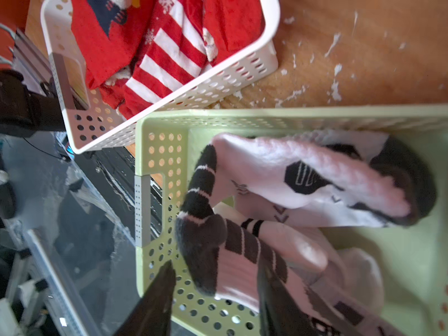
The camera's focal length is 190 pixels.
1. Determine the left-right offset of the black-striped white sock at (203, 241) from the fingertips. I need it in millimetres.
left: 8
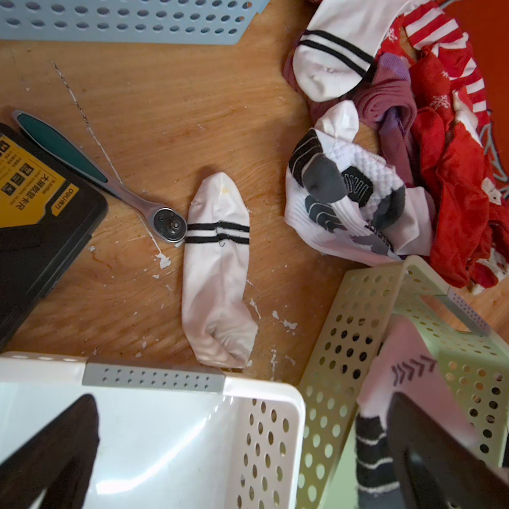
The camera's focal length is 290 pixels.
2. Determine the left-right offset of the white basket at (163, 446) from the fingertips. I need it in millimetres.
left: 63
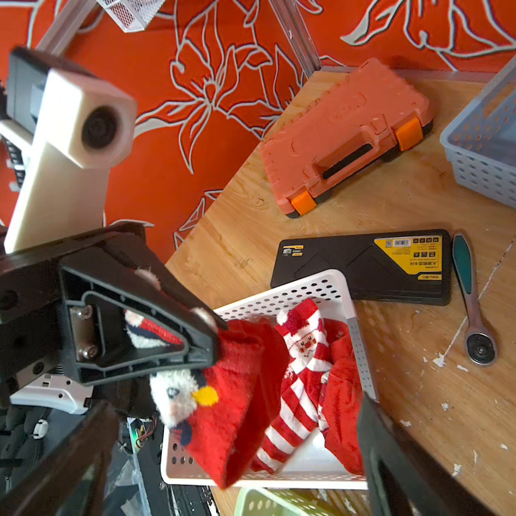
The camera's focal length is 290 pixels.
3. Determine the left-right offset of the ratchet wrench from the fingertips. I need it in millimetres.
right: 266
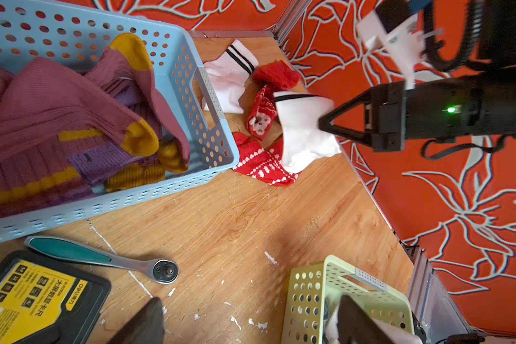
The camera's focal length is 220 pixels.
4. Determine the left-right offset of the yellow label at (13, 315) from the fingertips. I need it in millimetres.
left: 193
